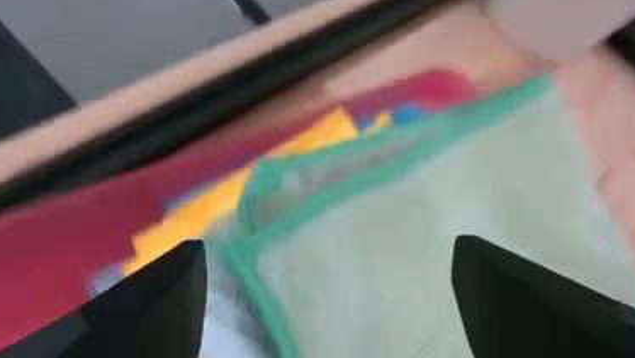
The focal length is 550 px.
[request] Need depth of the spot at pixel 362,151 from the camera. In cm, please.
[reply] 20.5 centimeters
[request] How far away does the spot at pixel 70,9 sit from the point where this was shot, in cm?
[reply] 129.4 centimeters
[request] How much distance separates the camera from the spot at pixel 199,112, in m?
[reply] 0.278 meters
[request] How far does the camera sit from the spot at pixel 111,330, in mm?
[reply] 67 millimeters
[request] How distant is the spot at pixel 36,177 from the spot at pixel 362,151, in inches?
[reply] 5.6 inches
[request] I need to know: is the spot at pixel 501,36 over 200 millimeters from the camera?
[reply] yes
